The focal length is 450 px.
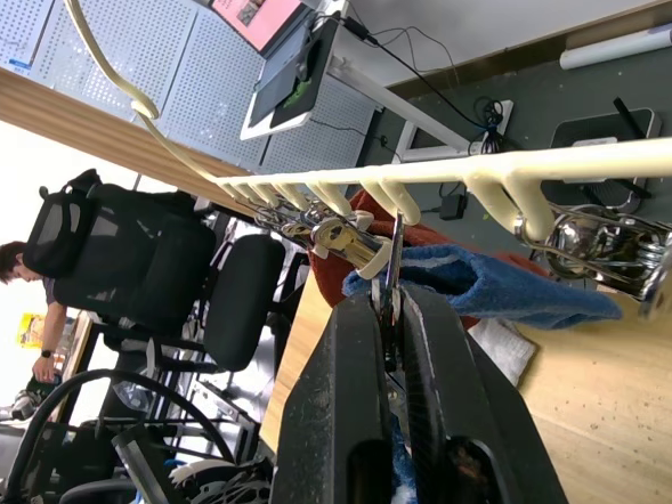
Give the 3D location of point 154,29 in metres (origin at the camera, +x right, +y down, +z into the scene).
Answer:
(-0.602, -0.740, 1.475)

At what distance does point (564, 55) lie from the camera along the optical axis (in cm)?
127.7

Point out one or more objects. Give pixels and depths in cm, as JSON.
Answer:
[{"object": "clip", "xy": [343, 237], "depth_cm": 13.1}]

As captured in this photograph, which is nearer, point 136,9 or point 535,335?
point 535,335

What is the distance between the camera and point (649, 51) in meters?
1.100

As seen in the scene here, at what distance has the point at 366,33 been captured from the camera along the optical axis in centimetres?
107.0

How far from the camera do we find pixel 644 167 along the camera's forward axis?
7.6cm

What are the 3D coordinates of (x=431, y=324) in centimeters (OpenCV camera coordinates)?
(1.7, 1.3, 7.9)

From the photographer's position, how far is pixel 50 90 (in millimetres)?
370

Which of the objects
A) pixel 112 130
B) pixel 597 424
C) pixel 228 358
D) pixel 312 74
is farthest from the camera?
pixel 228 358

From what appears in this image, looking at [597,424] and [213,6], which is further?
[213,6]

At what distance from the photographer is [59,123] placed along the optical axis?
14.91 inches

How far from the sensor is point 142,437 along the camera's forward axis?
0.620 feet

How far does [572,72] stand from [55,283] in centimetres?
182.2

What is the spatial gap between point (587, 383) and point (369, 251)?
260 millimetres

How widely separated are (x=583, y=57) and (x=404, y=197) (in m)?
1.414

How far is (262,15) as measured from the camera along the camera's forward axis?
1.290m

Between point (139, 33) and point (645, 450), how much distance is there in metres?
1.684
